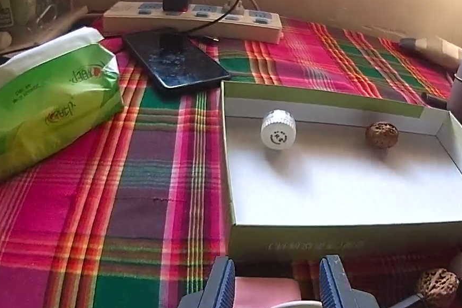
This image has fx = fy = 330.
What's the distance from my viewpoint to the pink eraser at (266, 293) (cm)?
approx. 15.2 centimetres

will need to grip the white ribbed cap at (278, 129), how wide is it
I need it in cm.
approx. 2.7 centimetres

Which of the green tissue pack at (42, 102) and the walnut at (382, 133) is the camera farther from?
the walnut

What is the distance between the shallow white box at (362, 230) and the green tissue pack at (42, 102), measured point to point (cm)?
approx. 23.9 centimetres

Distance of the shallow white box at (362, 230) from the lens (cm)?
approx. 17.7 centimetres

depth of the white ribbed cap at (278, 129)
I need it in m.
approx. 0.246 metres

